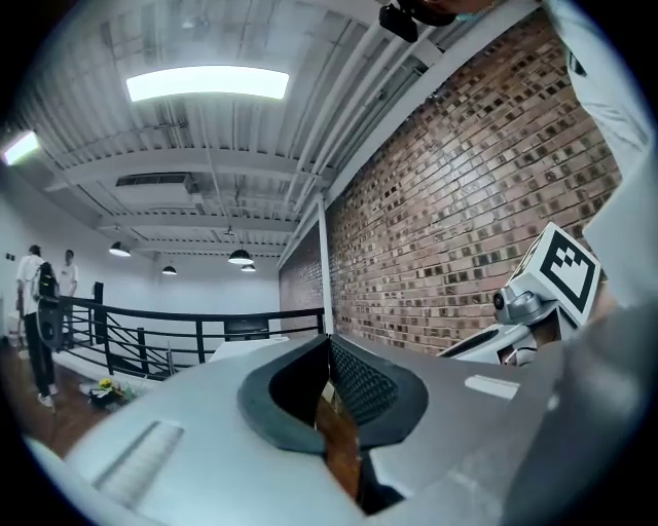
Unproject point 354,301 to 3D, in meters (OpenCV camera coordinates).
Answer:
(0.260, 0.426, 1.570)

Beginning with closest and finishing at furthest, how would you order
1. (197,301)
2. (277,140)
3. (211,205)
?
(277,140) < (211,205) < (197,301)

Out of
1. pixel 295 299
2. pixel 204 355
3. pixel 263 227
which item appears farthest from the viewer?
pixel 295 299

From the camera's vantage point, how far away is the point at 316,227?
2683 millimetres

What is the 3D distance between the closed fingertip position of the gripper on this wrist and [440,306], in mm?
944

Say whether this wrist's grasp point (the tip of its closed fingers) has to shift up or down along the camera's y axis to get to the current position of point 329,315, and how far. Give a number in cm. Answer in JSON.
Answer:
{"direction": "down", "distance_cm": 59.3}

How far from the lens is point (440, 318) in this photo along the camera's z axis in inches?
29.97

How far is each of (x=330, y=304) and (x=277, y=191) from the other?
2168 mm

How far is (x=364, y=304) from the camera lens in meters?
1.413

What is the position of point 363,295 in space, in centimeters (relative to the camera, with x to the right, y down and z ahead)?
(32.6, 33.1, 143.5)

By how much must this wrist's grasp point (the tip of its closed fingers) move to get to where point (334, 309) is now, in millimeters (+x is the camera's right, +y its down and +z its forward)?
(63, 579, 1827)

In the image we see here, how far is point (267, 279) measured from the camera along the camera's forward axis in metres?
6.365

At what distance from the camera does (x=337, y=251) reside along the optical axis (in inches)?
75.50

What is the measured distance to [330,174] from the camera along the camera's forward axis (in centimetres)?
217.7

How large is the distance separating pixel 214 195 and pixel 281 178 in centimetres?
119.0

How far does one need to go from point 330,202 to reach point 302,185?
0.686 metres

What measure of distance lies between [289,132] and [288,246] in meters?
3.015

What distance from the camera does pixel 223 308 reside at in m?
5.322

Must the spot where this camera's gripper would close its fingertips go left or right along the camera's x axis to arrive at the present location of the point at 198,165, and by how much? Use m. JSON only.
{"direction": "left", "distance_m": 1.594}

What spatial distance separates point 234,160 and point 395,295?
2.308 meters

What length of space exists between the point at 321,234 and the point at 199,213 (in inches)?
119.12

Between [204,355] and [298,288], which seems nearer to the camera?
[204,355]

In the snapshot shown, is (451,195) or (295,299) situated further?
(295,299)

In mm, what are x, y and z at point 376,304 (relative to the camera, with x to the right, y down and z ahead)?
(407, 376, 1266)

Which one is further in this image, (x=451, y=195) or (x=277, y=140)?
(x=277, y=140)

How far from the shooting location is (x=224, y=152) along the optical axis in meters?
1.521

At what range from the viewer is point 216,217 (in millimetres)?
3033
